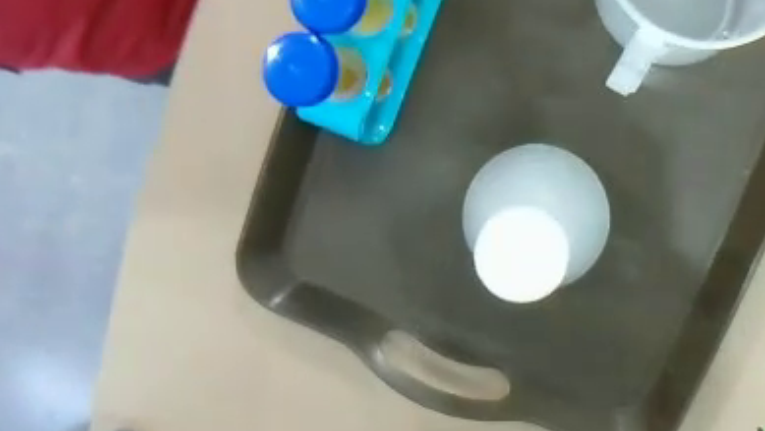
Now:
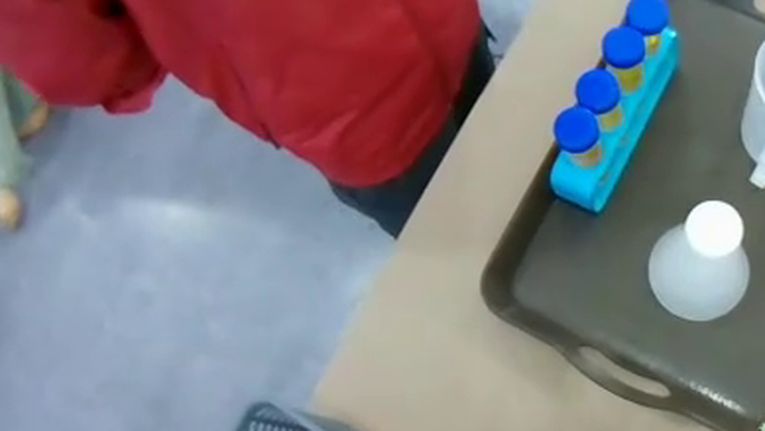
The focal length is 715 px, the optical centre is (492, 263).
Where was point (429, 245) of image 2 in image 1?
[175, 205]
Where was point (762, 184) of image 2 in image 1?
[626, 90]
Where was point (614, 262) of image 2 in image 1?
[416, 209]
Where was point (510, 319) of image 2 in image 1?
[281, 311]
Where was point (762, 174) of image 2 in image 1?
[625, 76]
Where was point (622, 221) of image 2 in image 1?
[422, 147]
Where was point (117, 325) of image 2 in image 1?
out of view
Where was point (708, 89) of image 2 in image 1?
out of view
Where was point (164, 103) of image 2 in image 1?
out of view
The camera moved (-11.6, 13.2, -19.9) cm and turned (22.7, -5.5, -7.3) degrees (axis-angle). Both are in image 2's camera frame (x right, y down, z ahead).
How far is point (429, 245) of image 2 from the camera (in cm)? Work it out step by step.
Match in image 1: (175, 205)
Lens distortion: too large to triangulate
Depth by eye ≈ 64.7 cm
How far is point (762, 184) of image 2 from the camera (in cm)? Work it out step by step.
Match in image 1: (626, 90)
Lens distortion: too large to triangulate
Depth by eye ≈ 56.2 cm
